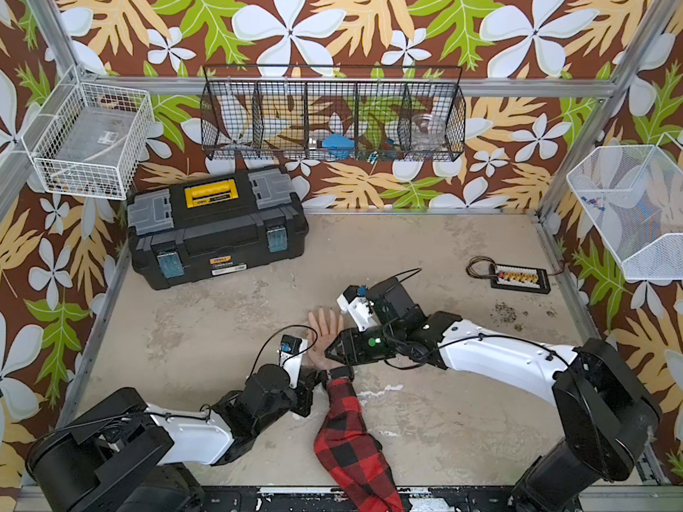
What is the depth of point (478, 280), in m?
1.080
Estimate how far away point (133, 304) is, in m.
1.038
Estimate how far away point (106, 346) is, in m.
0.977
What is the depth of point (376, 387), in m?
0.906
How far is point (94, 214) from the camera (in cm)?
105.5
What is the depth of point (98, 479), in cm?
43.3
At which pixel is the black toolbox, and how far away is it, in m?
(198, 226), 0.966 m
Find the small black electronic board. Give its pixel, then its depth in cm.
(511, 277), 106.7 cm
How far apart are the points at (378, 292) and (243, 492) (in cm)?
44.9
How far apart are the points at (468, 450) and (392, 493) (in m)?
0.186
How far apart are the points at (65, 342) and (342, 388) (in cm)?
60.6
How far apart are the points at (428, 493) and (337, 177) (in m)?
0.775
